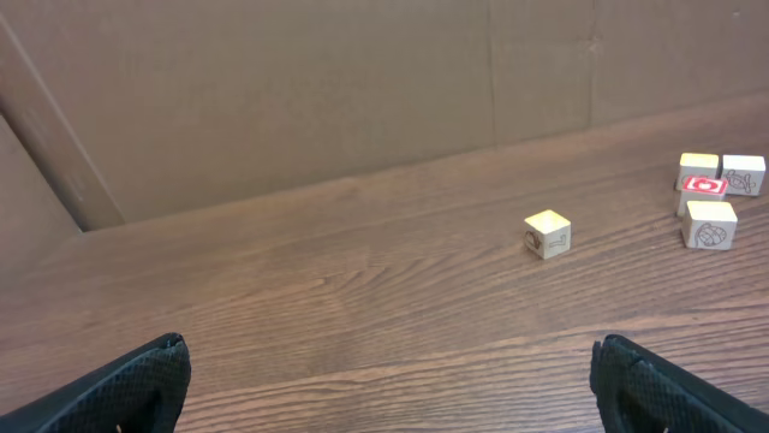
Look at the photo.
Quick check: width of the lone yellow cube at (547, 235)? 40 mm
